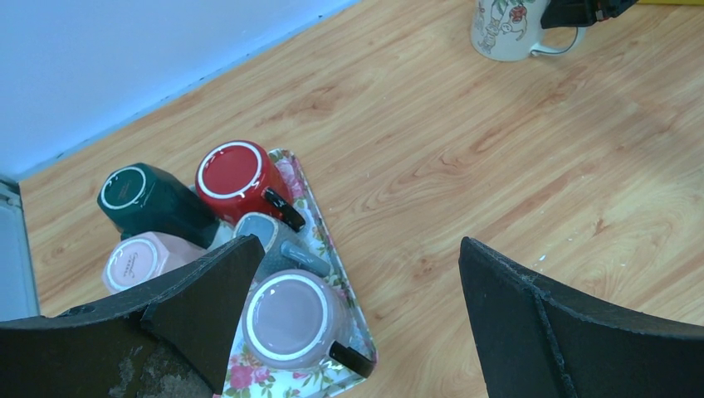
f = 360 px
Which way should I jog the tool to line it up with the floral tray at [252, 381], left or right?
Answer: Left
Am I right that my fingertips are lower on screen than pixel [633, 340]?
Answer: No
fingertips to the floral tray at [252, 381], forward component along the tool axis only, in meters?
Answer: About 0.006 m
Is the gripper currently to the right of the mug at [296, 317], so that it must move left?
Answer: Yes
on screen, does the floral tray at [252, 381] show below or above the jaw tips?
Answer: Below
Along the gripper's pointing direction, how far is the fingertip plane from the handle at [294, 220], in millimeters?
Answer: About 151 mm
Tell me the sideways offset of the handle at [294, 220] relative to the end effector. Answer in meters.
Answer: Left 0.069 m
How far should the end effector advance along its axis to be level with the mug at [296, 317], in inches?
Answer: About 1.3 in
